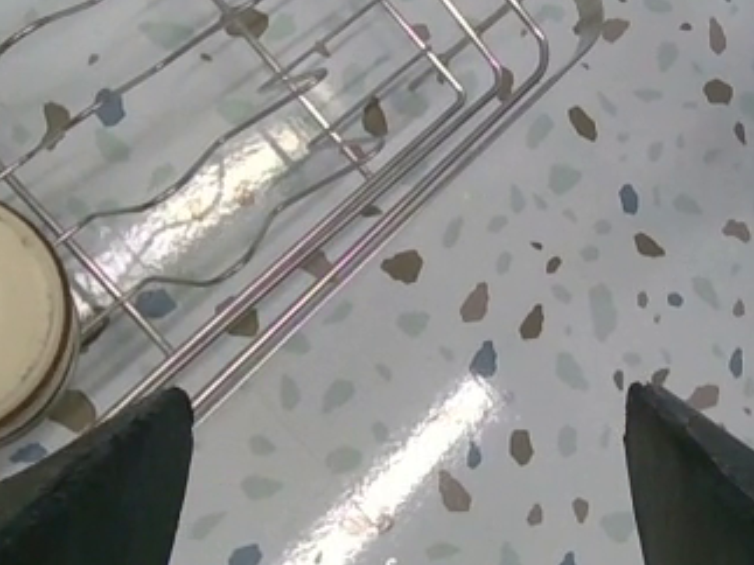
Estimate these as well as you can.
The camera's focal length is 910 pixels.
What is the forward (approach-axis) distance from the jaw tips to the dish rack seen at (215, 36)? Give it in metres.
0.25 metres.
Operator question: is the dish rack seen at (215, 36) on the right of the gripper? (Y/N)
N.
